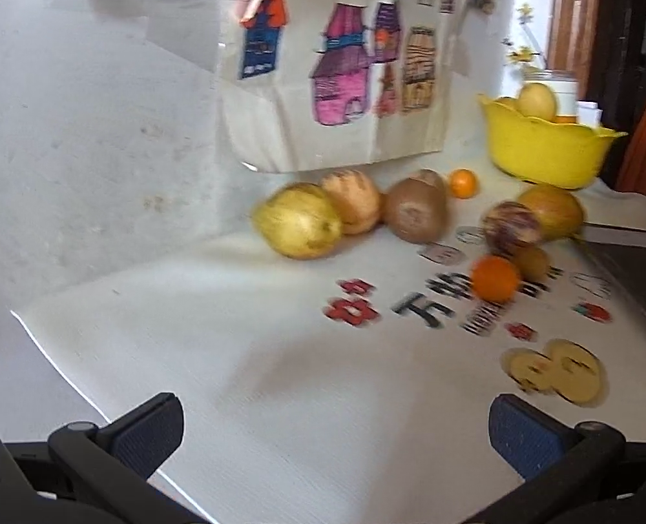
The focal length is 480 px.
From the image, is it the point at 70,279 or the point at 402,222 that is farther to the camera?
the point at 402,222

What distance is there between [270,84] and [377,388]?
24.2 centimetres

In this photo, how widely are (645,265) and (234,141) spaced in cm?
39.0

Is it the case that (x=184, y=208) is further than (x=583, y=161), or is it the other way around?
(x=583, y=161)

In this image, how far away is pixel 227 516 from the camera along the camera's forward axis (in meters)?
0.148

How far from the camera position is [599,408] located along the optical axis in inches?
8.31

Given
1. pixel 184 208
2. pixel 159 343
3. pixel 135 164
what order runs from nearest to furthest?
pixel 159 343 < pixel 135 164 < pixel 184 208

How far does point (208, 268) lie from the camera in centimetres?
30.9

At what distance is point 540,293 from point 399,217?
121 millimetres

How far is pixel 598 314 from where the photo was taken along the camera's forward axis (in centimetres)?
30.3

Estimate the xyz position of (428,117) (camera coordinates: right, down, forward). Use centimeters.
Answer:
(12.6, -17.5, 55.0)

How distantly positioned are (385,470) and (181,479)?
7.9cm

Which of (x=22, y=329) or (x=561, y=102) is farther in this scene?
(x=561, y=102)

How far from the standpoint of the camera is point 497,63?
665mm

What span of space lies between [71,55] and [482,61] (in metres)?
0.583

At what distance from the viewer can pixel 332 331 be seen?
0.849 ft

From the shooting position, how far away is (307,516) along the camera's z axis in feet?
0.499

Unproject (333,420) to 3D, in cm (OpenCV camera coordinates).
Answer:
(0.4, 6.8, 19.8)

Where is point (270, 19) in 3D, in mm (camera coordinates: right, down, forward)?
(-40, -180, 320)

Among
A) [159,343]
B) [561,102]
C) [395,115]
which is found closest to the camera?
[159,343]

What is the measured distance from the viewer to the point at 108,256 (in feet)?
0.950

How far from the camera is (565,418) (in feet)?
0.669

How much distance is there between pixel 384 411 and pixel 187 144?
21.7 centimetres
